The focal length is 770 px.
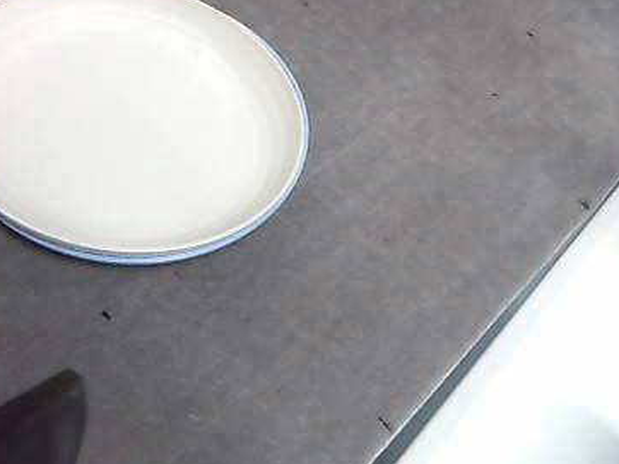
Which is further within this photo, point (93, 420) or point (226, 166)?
point (226, 166)

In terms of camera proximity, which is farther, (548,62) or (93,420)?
(548,62)

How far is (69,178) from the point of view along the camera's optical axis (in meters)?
0.460

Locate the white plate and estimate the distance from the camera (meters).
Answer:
(115, 117), 0.488 meters

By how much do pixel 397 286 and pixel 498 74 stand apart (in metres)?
0.210

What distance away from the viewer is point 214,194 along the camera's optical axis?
473 mm

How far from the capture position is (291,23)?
22.12 inches

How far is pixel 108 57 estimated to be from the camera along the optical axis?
0.511 m

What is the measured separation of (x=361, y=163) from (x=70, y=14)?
0.693 ft

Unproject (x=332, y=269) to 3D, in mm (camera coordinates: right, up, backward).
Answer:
(14, -23, -466)

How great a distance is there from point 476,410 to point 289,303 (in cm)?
12.2

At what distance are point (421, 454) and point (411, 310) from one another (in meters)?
0.084

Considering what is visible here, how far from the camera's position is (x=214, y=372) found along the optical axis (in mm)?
422

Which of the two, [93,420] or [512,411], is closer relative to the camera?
[93,420]

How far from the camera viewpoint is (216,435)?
15.95 inches

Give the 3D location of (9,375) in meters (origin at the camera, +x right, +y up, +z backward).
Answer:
(-0.147, -0.070, -0.402)

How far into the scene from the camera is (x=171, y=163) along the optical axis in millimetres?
479

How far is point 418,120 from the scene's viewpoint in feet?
1.767
